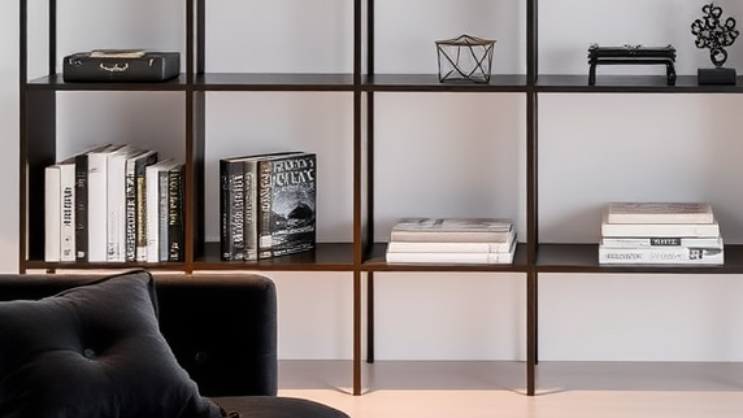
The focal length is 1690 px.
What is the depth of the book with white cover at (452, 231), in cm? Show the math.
Edges: (390, 233), (515, 235)
Real size ≈ 34.0 cm
Size in the image = √((515 - 390)² + (235 - 233)²) = 125 px
Distance from the camera = focal length × real size / size in the image = 1690 × 34.0 / 125 = 459.7 cm
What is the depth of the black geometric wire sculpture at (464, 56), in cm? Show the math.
Edges: (435, 49), (494, 49)
Real size ≈ 16.7 cm
Size in the image = 494 - 435 = 59 px
Distance from the camera = focal length × real size / size in the image = 1690 × 16.7 / 59 = 478.4 cm
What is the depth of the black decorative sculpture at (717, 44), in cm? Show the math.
Edges: (715, 4), (713, 86)
Real size ≈ 22.8 cm
Size in the image = √((715 - 713)² + (86 - 4)²) = 82 px
Distance from the camera = focal length × real size / size in the image = 1690 × 22.8 / 82 = 469.9 cm
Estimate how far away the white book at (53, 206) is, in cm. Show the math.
Edges: (54, 163), (53, 263)
Real size ≈ 26.9 cm
Size in the image = √((54 - 53)² + (263 - 163)²) = 100 px
Distance from the camera = focal length × real size / size in the image = 1690 × 26.9 / 100 = 454.6 cm
